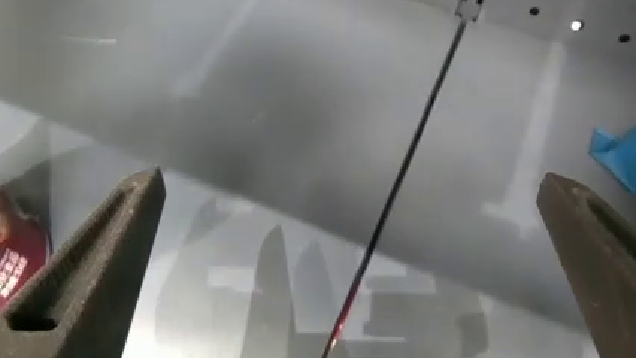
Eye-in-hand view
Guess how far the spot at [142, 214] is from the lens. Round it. 10 centimeters
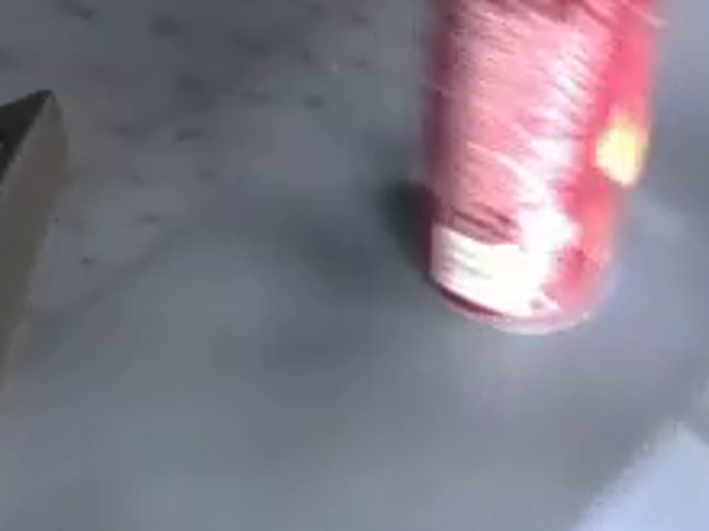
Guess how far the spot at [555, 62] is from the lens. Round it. 27 centimeters
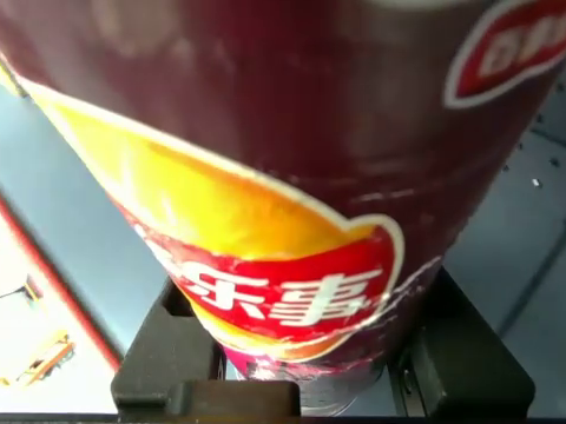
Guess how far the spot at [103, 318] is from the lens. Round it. 30 centimeters
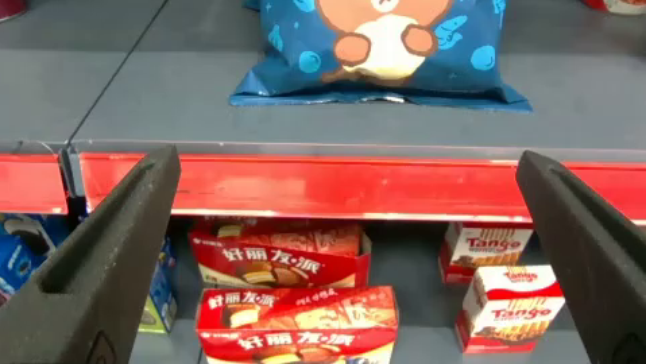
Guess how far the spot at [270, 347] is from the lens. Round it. 56 centimeters
